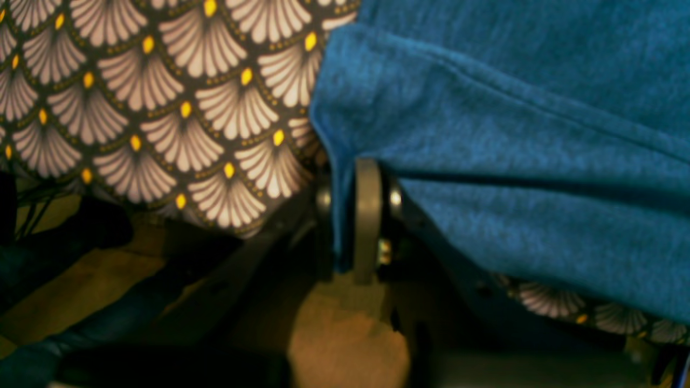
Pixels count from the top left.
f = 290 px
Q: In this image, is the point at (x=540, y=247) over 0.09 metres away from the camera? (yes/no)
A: yes
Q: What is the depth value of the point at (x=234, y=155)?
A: 0.125 metres
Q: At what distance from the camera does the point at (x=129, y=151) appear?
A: 0.124 metres
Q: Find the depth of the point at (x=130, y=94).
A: 0.118 metres
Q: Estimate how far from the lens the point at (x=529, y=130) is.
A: 0.114 metres
